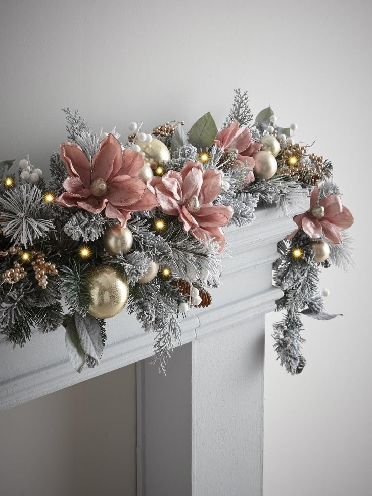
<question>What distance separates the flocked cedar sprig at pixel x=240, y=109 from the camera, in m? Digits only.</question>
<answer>1.480</answer>
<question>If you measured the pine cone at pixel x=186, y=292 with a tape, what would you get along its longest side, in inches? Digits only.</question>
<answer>2.9</answer>
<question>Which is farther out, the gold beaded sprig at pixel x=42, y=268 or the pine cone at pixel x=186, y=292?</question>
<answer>pine cone</answer>
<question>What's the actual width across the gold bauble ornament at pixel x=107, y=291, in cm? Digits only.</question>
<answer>7.6</answer>
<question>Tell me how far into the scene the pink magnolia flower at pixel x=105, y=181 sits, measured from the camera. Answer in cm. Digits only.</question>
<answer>113.1</answer>
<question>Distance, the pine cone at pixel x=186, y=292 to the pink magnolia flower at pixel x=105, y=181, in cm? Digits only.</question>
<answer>24.7</answer>
